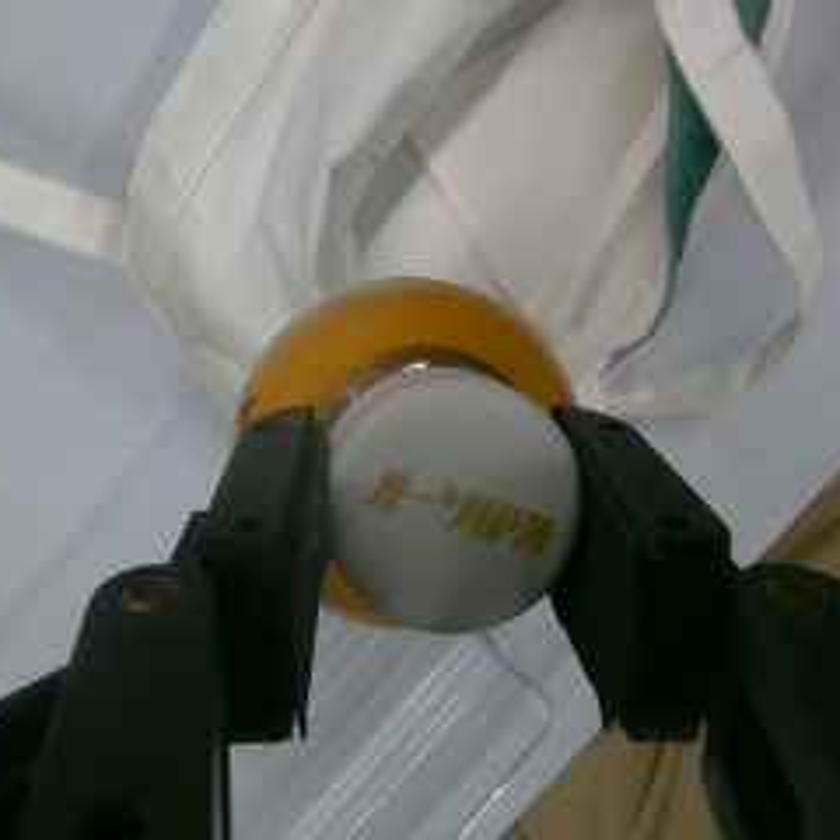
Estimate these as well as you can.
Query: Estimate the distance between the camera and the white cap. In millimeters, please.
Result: 88 mm
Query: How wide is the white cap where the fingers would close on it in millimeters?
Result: 29 mm
